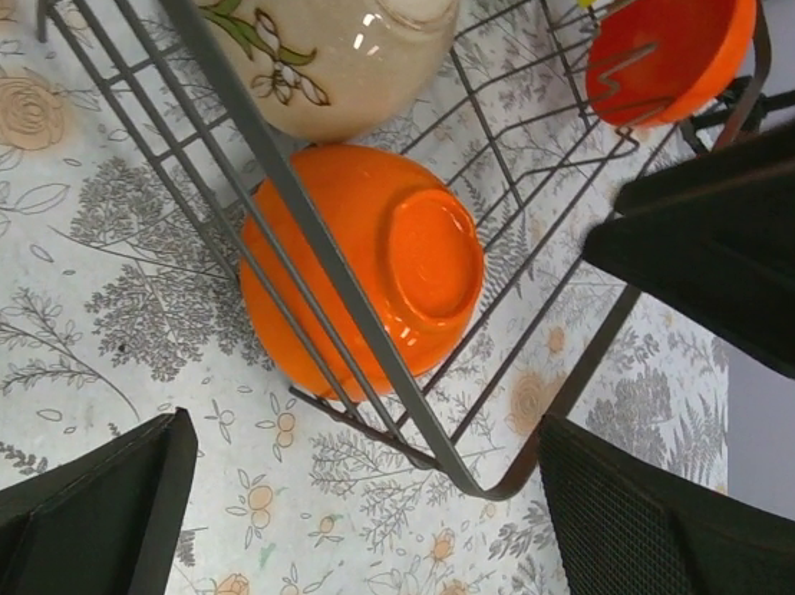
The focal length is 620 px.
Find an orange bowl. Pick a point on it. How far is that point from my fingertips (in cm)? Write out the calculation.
Where the fingertips would meet: pixel (361, 421), depth ≈ 14.9 cm
Orange bowl: pixel (690, 29), depth ≈ 36.4 cm
Ahead = object depth − fingertip depth = 36.4 − 14.9 = 21.5 cm
Right of the fingertips ≈ 19.4 cm
Down from the fingertips ≈ -20.6 cm
Distance = √(ahead² + right² + down²) = √(21.5² + 19.4² + (-20.6)²) = 35.5 cm
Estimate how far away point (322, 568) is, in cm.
30.8
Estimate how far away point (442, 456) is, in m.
0.20
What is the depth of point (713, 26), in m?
0.35
